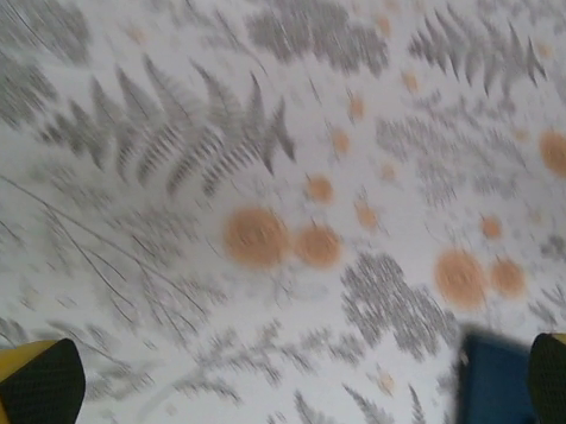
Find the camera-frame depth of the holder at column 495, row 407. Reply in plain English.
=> Roughly 28.2 cm.
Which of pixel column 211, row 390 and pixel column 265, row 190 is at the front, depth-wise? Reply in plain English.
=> Pixel column 211, row 390, it seems.
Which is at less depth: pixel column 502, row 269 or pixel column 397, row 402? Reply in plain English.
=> I'd say pixel column 397, row 402.
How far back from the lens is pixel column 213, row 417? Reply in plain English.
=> Roughly 24.4 cm.
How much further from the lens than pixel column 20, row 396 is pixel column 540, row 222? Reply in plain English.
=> It's 28.5 cm deeper.
